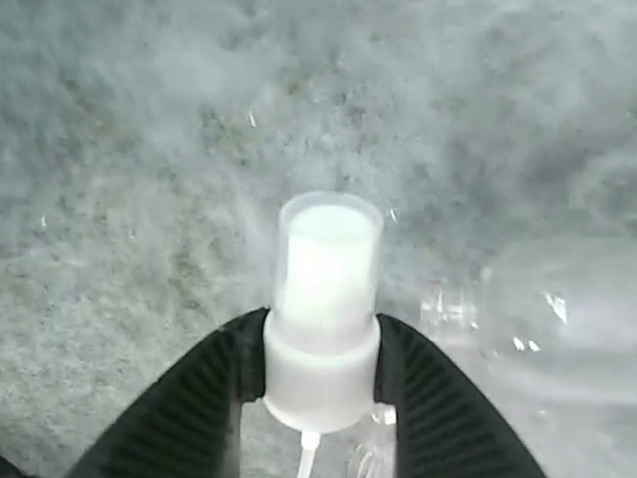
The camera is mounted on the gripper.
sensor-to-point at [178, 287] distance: 7.4 inches
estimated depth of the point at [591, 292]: 6.6 inches
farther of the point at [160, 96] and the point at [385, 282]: the point at [385, 282]
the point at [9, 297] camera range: 7.8 inches
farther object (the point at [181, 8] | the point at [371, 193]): the point at [371, 193]
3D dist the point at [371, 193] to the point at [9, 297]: 5.0 inches
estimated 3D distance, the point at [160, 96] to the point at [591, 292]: 5.2 inches
